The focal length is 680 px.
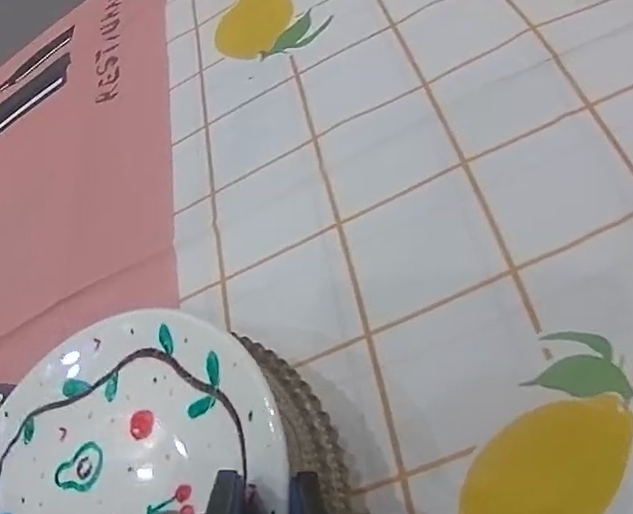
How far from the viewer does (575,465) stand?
0.511 feet

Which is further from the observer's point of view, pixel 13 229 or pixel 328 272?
pixel 13 229

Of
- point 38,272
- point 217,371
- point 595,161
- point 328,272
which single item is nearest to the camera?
point 217,371

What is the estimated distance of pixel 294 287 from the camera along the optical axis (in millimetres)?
231

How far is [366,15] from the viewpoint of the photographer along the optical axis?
0.964 ft

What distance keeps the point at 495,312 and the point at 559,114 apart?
7.6cm

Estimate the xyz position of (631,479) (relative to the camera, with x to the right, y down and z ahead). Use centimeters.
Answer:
(7.8, 5.2, 14.7)

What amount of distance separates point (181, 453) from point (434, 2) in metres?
0.212

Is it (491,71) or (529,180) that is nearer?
(529,180)

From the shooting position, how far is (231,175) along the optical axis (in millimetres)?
279

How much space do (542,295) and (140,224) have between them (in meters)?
0.178

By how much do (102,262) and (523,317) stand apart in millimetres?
186

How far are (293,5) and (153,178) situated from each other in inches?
4.49

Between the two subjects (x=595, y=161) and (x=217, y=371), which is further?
(x=595, y=161)

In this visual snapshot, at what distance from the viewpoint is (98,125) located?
361mm

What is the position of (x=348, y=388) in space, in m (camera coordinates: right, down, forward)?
(0.010, 0.039, 0.200)

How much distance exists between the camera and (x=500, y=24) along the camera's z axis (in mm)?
252

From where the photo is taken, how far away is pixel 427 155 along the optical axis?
0.233 metres

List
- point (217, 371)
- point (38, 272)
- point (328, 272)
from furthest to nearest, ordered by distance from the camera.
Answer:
point (38, 272) → point (328, 272) → point (217, 371)

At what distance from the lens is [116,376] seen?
0.631ft

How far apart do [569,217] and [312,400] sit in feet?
0.306

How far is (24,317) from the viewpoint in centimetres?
30.0

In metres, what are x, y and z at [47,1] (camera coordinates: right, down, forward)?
(-0.566, -0.566, 1.321)
